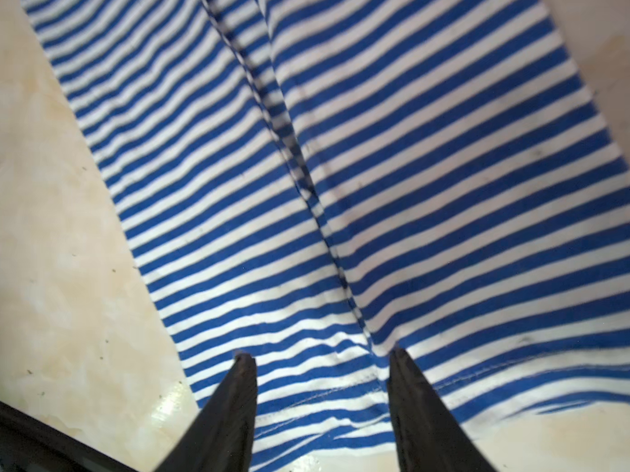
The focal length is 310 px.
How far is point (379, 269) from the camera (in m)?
0.132
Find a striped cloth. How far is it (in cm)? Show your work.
Position in the image: (371, 180)
Edge pixels: (143, 279), (584, 85)
Apparent size = √((584 − 143)² + (279 − 85)²) = 482 px
Actual size ≈ 21.6 cm
Distance = focal length × actual size ÷ apparent size = 310 × 21.6 ÷ 482 = 13.9 cm
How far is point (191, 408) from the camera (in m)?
0.182
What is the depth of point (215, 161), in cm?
14.5
